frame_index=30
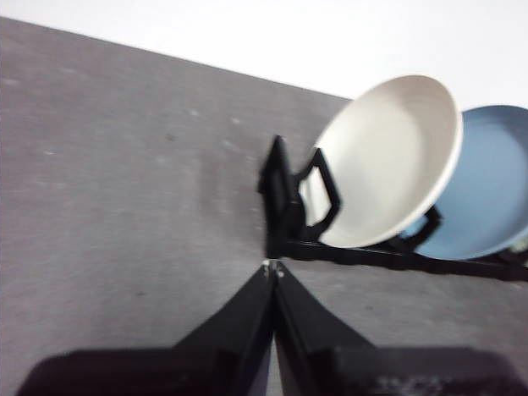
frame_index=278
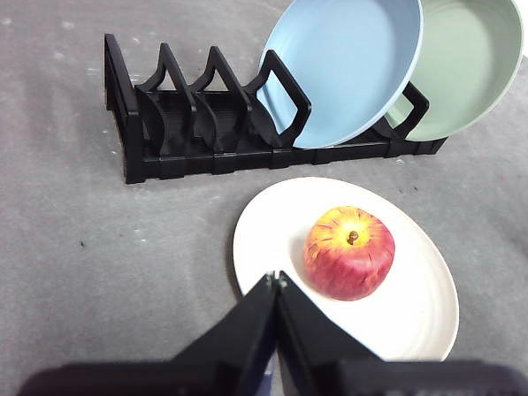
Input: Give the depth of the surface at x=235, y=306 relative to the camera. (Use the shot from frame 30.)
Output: About 9.8 cm.
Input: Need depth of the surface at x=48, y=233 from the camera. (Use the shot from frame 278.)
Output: About 31.5 cm.
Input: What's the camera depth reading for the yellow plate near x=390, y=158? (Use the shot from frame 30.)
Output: About 41.1 cm.
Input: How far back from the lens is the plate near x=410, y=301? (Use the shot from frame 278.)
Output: About 34.8 cm.
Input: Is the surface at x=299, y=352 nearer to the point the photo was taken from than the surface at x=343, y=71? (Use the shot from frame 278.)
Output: Yes.
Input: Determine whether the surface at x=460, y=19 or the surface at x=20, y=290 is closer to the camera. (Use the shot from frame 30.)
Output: The surface at x=20, y=290.
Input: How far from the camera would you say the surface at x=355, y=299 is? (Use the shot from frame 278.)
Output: About 31.8 cm.
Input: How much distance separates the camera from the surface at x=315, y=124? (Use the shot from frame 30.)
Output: About 67.6 cm.
